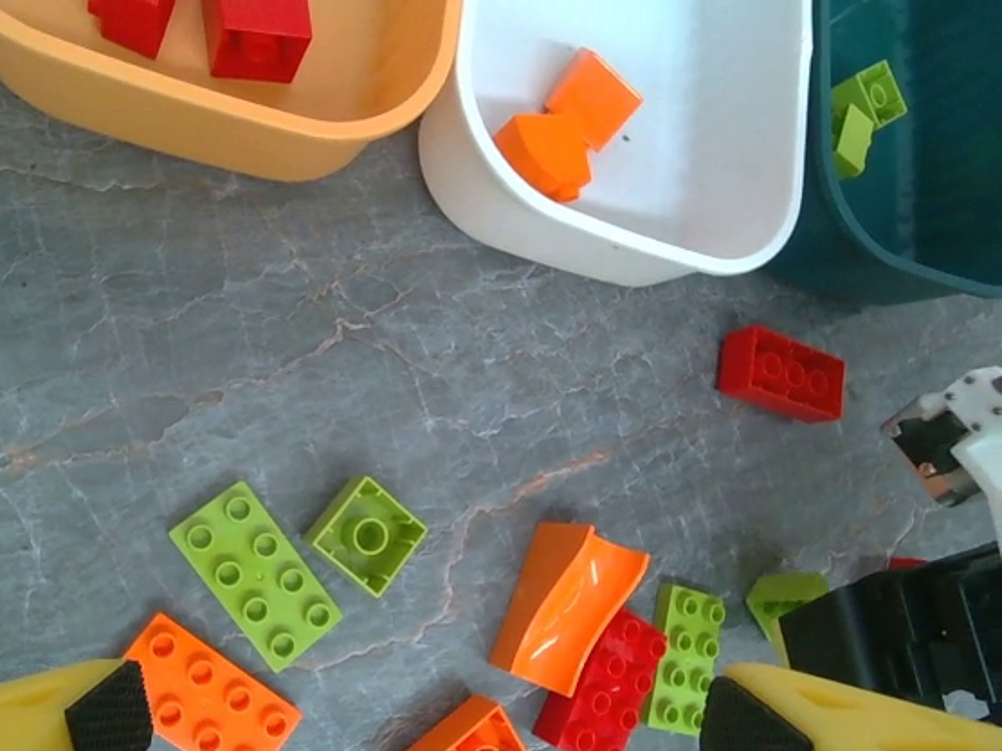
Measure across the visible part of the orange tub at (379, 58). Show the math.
Physical span ≈ 14.0 cm
Edges: (13, 90), (437, 90)
Span in pixels = 437 - 13 = 424 px
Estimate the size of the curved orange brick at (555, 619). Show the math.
Physical span ≈ 6.4 cm
Edges: (526, 680), (597, 536)
Span in pixels = √((597 - 526)² + (680 - 536)²) = 161 px
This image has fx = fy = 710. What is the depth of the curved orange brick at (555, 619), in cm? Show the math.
Distance from the camera = focal length × physical span / span in pixels = 710 × 6.4 / 161 = 28.2 cm
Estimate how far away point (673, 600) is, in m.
0.322
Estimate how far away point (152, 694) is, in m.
0.234
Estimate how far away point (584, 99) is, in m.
0.312
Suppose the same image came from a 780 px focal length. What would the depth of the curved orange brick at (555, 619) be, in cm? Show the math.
Distance from the camera = focal length × physical span / span in pixels = 780 × 6.4 / 161 = 31.0 cm
